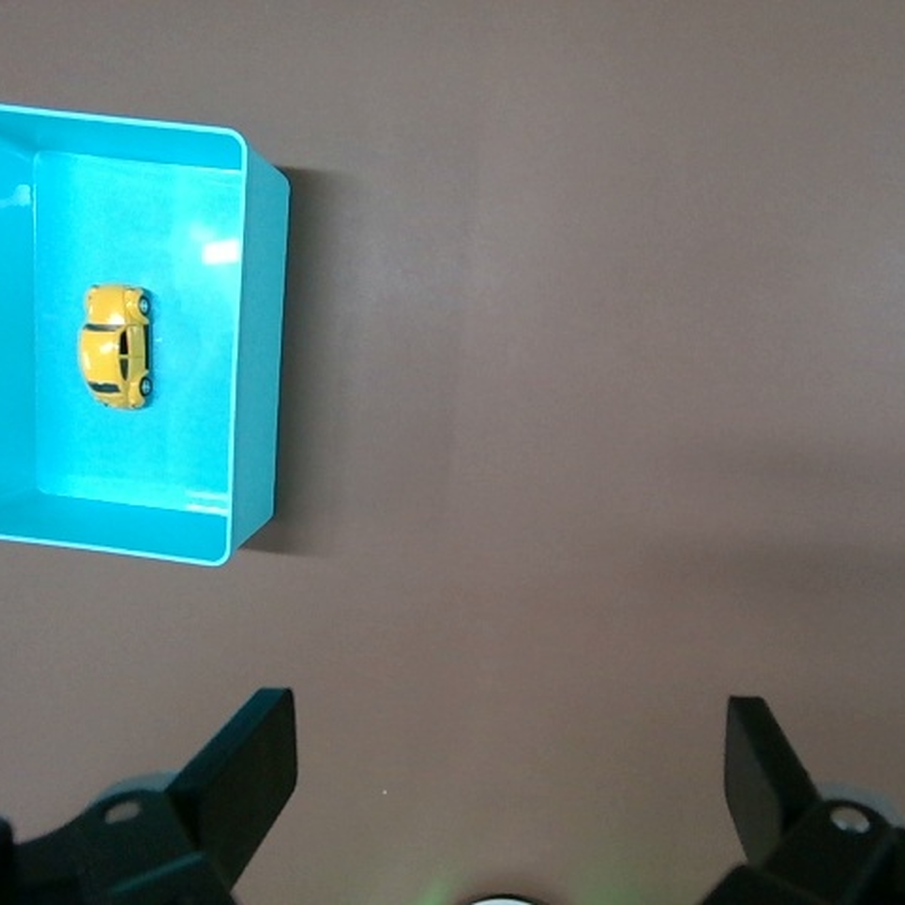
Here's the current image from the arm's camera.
- the car @ [115, 345] distance from viewpoint: 608 mm
- estimated depth of the bin @ [263, 340]: 585 mm
- the car @ [115, 345] major axis length: 104 mm
